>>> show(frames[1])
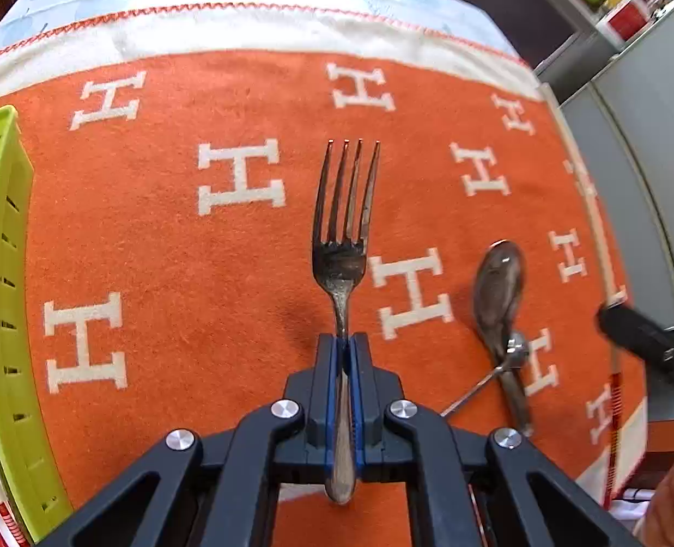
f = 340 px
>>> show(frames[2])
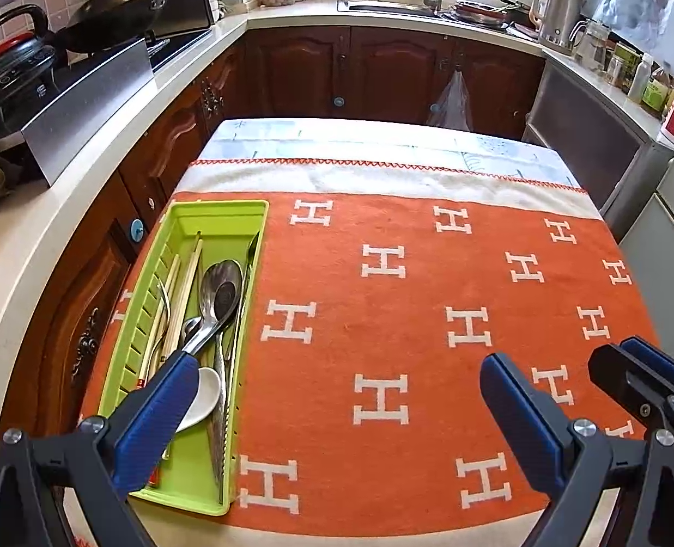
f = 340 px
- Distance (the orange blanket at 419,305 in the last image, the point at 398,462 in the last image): 0.153 metres
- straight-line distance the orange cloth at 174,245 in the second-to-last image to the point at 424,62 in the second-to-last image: 0.257 metres
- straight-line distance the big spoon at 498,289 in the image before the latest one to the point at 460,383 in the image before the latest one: 0.058 metres
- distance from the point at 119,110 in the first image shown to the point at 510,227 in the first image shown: 0.276 metres
